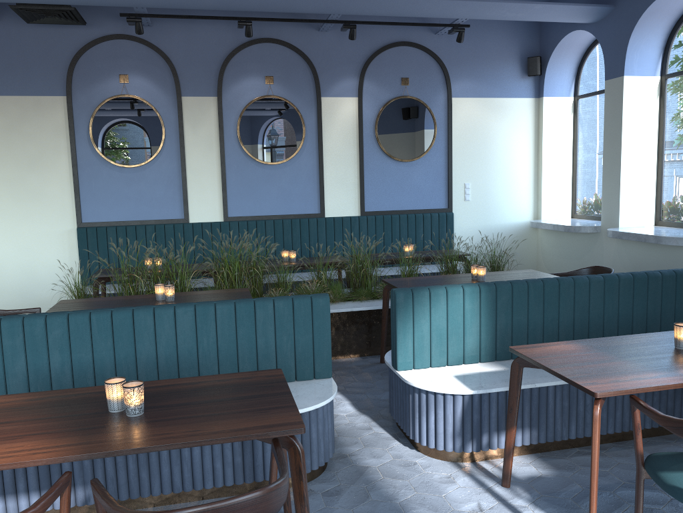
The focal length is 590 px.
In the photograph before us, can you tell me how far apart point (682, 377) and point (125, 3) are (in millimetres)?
5656

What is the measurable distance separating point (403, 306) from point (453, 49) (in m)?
5.39

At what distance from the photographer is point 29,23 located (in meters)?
6.71

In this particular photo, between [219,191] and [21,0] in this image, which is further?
[219,191]

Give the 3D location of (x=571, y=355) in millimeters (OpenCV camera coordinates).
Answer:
(1100, 473, 2825)

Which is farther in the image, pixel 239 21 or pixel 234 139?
pixel 234 139

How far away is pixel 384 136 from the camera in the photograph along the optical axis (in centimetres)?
778

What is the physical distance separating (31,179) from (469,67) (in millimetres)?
5680

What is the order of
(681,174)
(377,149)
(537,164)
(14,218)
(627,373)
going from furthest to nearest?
(537,164)
(377,149)
(14,218)
(681,174)
(627,373)

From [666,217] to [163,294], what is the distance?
18.2 ft

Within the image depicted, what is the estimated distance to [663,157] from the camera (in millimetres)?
6695

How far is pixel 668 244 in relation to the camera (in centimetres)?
566

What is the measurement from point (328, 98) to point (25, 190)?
380 centimetres

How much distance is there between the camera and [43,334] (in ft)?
10.3

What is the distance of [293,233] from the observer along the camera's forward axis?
759 centimetres

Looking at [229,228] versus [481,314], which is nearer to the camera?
[481,314]

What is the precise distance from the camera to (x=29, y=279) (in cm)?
703

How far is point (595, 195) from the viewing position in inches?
311

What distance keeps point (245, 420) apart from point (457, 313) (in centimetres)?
185

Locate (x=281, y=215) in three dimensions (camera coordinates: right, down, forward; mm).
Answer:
(-765, -526, 7580)

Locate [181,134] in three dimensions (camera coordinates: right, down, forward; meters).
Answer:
(-1.95, -1.48, 7.20)

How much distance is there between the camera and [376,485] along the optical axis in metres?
3.15

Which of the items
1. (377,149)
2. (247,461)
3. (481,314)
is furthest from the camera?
(377,149)
